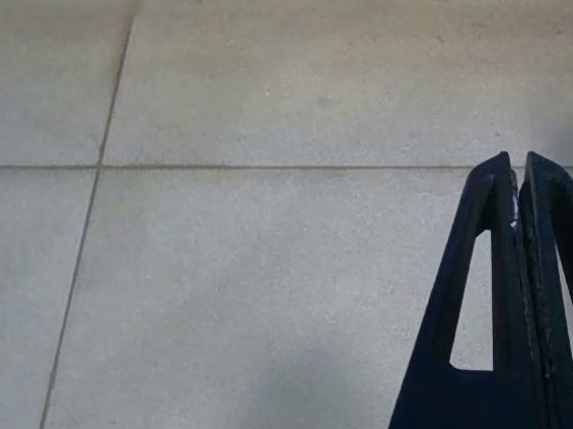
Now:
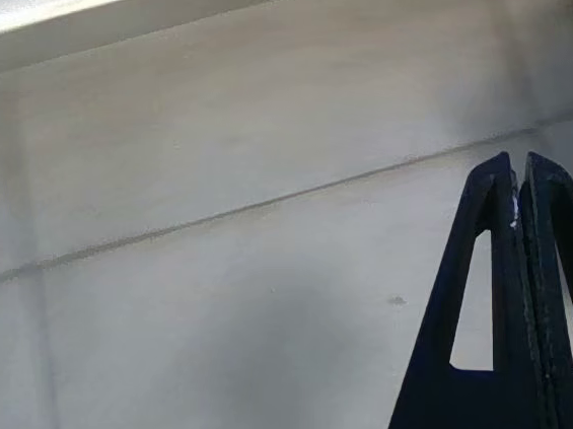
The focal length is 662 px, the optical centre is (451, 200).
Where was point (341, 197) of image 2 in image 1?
[411, 181]
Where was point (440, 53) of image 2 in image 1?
[545, 75]
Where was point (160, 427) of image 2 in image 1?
[165, 353]
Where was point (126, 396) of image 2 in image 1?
[143, 312]
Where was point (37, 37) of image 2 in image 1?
out of view
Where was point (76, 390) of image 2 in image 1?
[98, 293]
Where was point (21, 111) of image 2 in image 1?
[142, 26]
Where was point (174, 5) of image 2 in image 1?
out of view
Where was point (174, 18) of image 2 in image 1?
out of view
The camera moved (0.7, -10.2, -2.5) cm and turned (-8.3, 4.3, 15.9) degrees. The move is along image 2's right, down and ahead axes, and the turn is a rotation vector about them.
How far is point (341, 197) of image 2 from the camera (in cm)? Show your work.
Same point in image 1: (411, 181)
Lens distortion: small
With the camera's turn undone = (411, 181) rotated by (8.3, -4.3, -15.9) degrees = (343, 104)
Shift in y = 104 - 197 = -93 px
Pixels from centre = 104 - 200 = -96 px
Depth = (focal length * move down - pixels from centre * move ahead) / shift = (662 * (-10.2) - (-96) * (-2.5)) / (-93) = (-6752.4 - 240) / (-93) = -6992.4 / (-93) = 75.2 cm
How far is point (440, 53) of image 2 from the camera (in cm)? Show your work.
Same point in image 1: (545, 75)
Lens distortion: small
With the camera's turn undone = (545, 75) rotated by (8.3, -4.3, -15.9) degrees = (446, -41)
Shift in y = -41 - 53 = -94 px
Pixels from centre = -41 - 200 = -241 px
Depth = (focal length * move down - pixels from centre * move ahead) / shift = (662 * (-10.2) - (-241) * (-2.5)) / (-94) = (-6752.4 - 602.5) / (-94) = -7354.9 / (-94) = 78.2 cm
